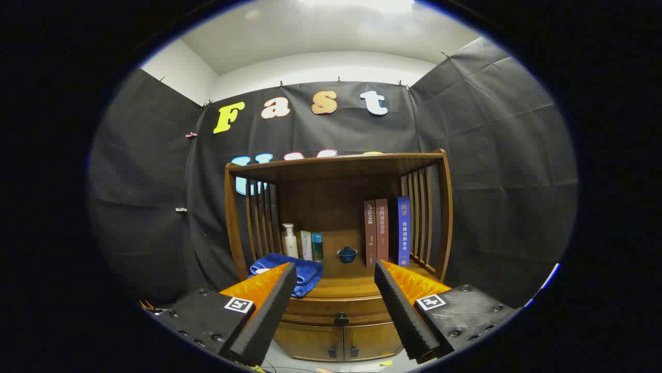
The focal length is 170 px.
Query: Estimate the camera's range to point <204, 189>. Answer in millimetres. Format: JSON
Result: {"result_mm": 1011}
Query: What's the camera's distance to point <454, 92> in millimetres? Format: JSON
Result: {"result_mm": 705}
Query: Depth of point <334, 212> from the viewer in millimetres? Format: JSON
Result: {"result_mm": 697}
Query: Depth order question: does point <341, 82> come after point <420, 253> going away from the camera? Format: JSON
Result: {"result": true}
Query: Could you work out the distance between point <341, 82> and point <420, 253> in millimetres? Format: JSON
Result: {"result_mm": 1502}
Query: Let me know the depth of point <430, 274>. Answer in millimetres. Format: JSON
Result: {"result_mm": 377}
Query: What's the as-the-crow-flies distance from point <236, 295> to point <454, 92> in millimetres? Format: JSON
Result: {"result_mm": 1370}
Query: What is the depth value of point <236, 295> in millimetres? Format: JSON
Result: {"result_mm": 70}
